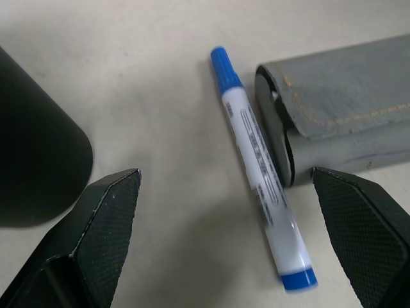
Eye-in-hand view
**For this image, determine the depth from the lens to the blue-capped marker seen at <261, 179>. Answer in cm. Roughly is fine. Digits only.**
11

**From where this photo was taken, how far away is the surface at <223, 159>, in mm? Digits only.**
129

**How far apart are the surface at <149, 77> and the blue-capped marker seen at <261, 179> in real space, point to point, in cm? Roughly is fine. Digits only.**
9

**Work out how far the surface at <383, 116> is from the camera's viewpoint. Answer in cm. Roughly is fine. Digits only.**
10

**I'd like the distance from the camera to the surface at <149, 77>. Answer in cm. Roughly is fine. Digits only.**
15

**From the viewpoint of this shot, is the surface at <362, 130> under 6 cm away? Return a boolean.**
false

